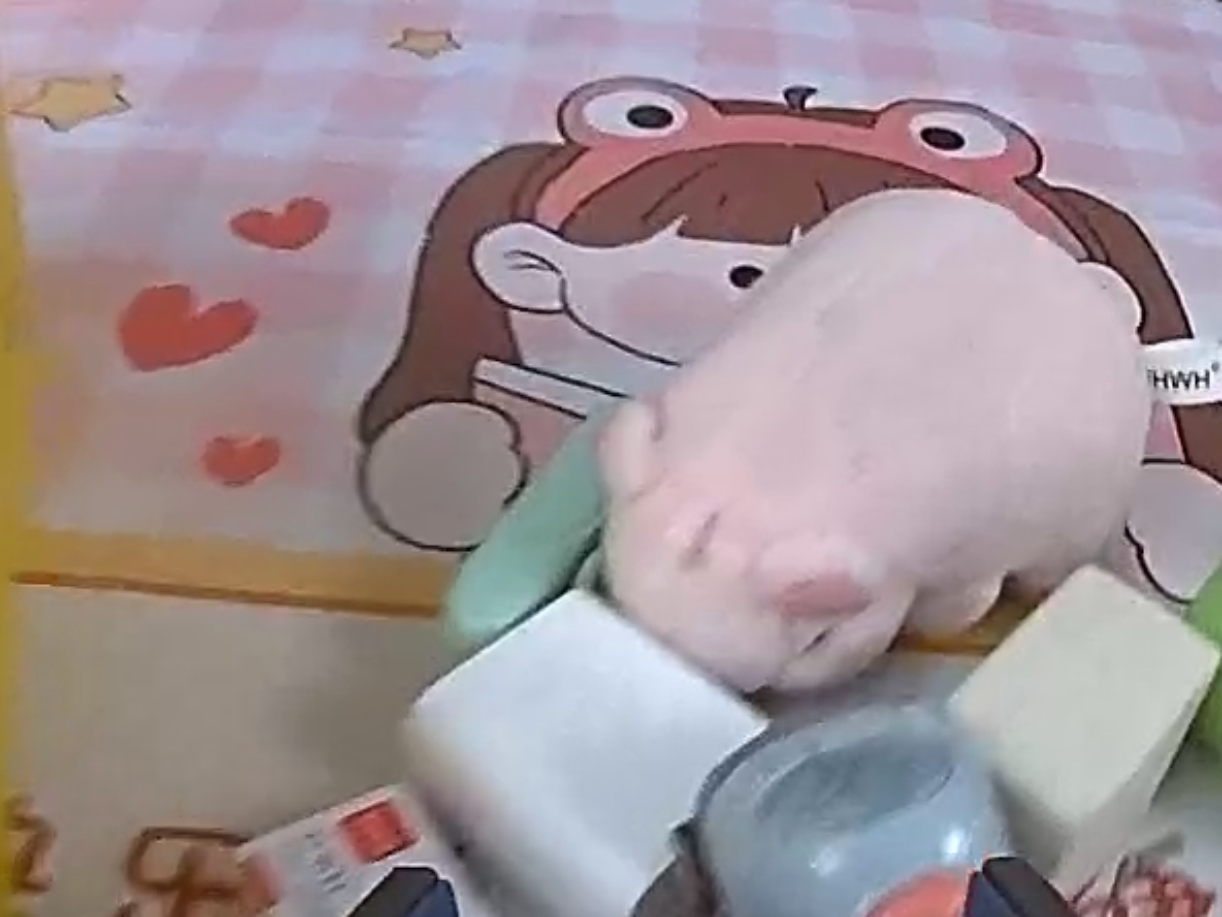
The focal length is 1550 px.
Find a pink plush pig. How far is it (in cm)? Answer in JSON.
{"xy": [886, 424], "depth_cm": 26.2}
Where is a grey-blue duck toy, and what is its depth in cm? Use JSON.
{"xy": [845, 816], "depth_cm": 20.3}
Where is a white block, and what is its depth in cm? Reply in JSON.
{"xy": [576, 754], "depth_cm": 24.6}
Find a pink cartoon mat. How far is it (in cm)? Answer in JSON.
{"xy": [995, 3], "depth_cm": 54.8}
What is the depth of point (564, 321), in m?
0.374
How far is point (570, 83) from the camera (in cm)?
46.4
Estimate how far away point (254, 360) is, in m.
0.350
